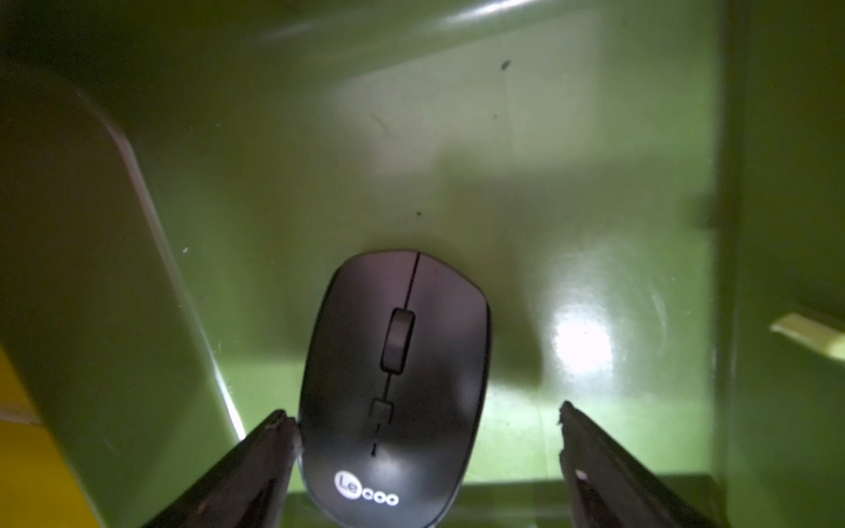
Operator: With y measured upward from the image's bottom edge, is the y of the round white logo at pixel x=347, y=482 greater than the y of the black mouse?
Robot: no
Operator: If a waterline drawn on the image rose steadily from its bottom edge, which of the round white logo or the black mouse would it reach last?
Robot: the black mouse
